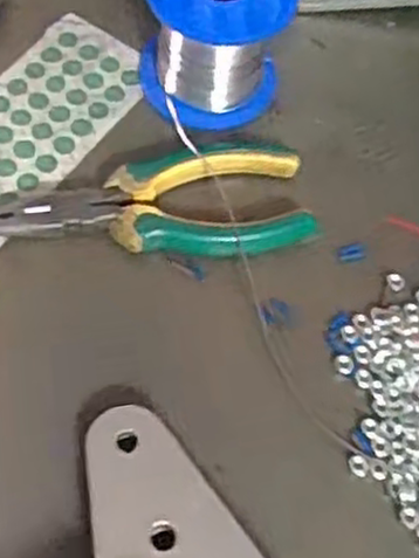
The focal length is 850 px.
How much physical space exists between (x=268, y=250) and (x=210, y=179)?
43mm

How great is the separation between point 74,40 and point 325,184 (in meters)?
0.141

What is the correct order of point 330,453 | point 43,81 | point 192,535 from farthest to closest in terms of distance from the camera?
point 43,81 → point 330,453 → point 192,535

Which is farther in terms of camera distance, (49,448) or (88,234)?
(88,234)

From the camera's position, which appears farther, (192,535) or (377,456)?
(377,456)

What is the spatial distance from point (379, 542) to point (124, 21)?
0.924 ft

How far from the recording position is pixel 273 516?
1.059 feet

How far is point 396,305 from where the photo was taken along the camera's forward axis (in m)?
0.361

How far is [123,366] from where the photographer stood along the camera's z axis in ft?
1.108

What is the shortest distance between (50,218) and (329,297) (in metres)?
0.121

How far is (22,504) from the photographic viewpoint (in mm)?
312

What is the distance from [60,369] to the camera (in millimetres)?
336

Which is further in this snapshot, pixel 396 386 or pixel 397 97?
pixel 397 97

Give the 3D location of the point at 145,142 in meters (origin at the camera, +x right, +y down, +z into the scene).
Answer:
(-0.029, -0.063, 0.386)

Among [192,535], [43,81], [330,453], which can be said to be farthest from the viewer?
[43,81]

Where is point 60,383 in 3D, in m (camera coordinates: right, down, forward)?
(-0.058, 0.040, 0.334)

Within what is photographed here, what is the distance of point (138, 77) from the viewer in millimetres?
403

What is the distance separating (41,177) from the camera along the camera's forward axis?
0.373 meters

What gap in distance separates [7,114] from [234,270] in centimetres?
13.0

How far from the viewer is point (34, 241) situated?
35.6 centimetres

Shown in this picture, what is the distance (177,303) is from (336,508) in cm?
9.9

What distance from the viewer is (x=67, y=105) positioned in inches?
15.52

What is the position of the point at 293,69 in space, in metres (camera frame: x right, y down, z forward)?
(0.041, -0.103, 0.413)
